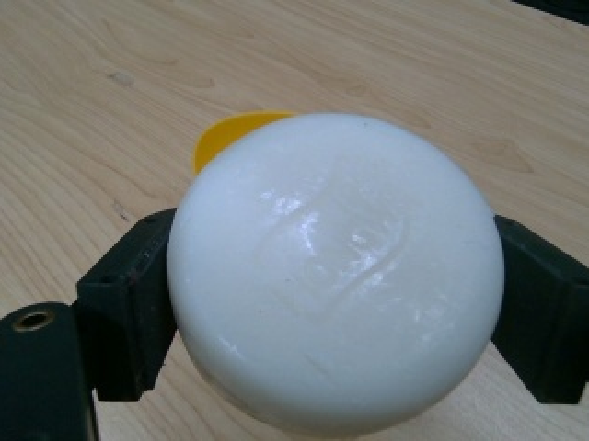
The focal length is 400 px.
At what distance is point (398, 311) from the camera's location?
69mm

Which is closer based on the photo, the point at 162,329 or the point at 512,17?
the point at 162,329

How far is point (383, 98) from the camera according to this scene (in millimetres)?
282

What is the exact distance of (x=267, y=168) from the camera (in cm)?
8.0

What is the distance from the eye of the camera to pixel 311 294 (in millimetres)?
70

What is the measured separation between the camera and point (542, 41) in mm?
314

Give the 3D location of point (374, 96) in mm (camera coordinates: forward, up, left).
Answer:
(283, 88, -57)

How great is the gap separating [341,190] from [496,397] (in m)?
0.15

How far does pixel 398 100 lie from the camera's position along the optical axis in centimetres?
28.0

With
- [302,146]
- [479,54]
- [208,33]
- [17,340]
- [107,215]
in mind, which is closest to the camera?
[17,340]

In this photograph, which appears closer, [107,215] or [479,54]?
[107,215]

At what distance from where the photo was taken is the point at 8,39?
13.09 inches

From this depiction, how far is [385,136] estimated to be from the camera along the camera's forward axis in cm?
8.6

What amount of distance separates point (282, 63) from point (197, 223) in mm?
259

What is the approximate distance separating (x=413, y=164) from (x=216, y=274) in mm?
45

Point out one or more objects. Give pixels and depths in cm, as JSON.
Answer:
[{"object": "white puck", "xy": [335, 276], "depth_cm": 7.1}]

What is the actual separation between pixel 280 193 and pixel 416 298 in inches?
1.24

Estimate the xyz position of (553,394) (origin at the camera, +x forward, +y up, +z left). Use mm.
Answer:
(73, -32, -47)
